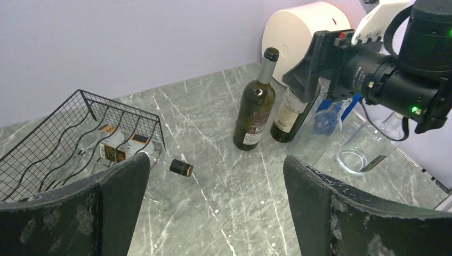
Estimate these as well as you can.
Prompt: If a horizontal line swept down the image from its top edge, which would it touch first, the bottle at <258, 96> or the black cap at <181, 168>?
Response: the bottle

Prompt: Rotating the picture 90 degrees counterclockwise, which would sit farther right, the bottle at <258, 96> or the black cap at <181, 168>?
Response: the black cap

